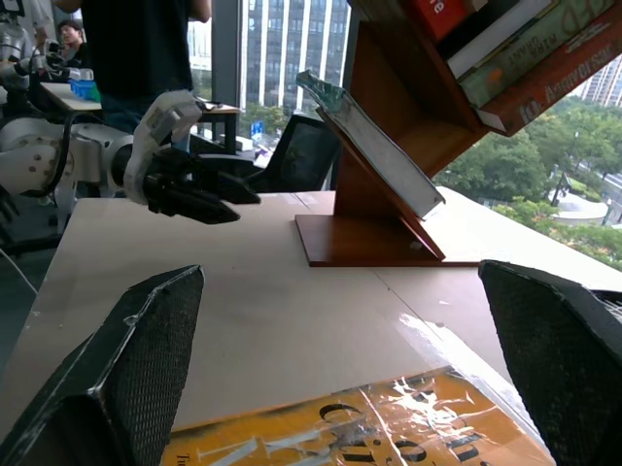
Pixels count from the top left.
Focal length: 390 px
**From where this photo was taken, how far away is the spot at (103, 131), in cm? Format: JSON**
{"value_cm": 41.5}

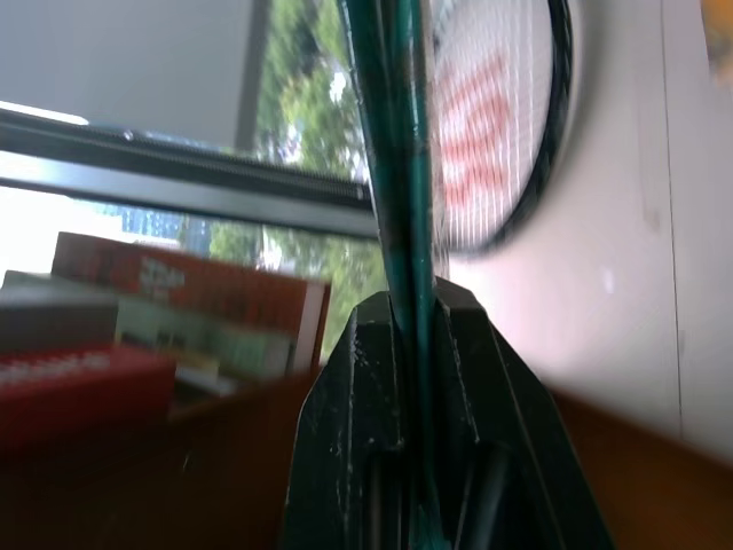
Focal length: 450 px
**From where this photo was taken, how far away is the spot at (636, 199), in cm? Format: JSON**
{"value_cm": 31.0}

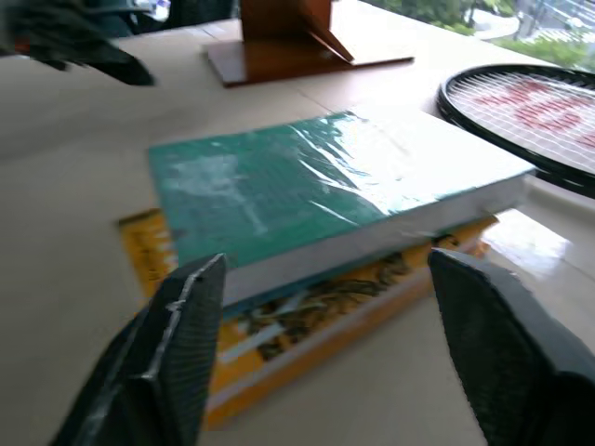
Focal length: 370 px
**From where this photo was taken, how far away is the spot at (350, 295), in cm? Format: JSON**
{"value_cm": 20.1}

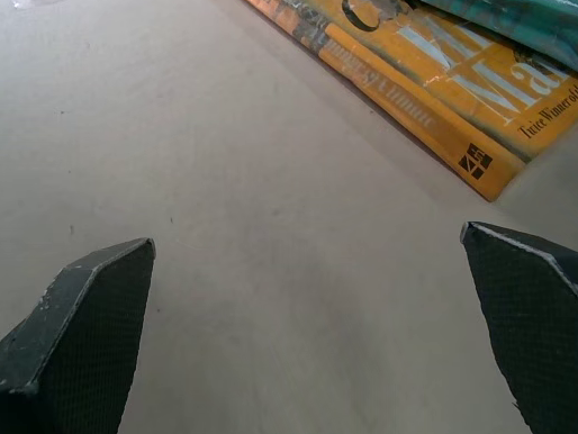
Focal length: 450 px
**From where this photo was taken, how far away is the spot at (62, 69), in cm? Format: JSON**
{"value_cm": 21.6}

